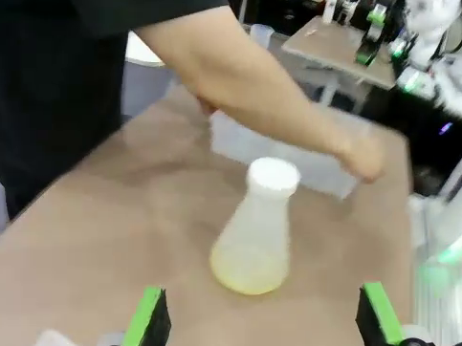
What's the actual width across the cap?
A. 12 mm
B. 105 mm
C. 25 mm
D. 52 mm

D

